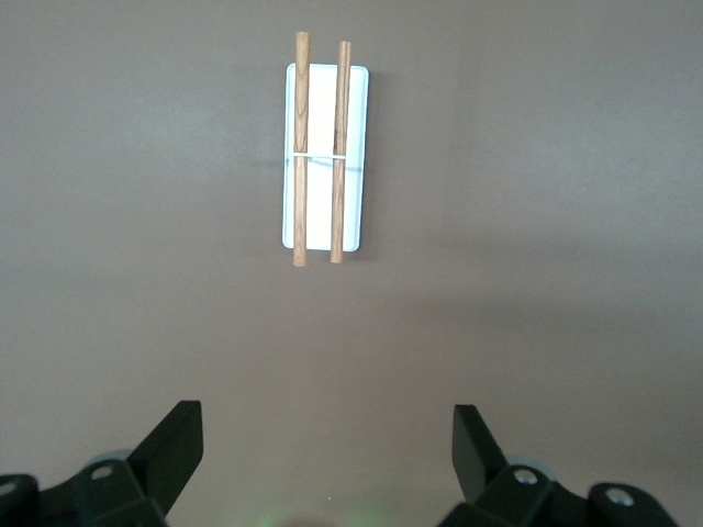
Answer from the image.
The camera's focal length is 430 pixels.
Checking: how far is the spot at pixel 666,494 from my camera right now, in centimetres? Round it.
65 centimetres
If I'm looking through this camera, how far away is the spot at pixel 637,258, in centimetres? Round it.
59 centimetres
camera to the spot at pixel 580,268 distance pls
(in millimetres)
595 millimetres
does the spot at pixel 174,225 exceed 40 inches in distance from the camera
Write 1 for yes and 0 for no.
0
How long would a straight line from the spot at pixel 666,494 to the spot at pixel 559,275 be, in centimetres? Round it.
40 centimetres
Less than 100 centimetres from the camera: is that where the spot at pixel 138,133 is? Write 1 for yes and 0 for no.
1
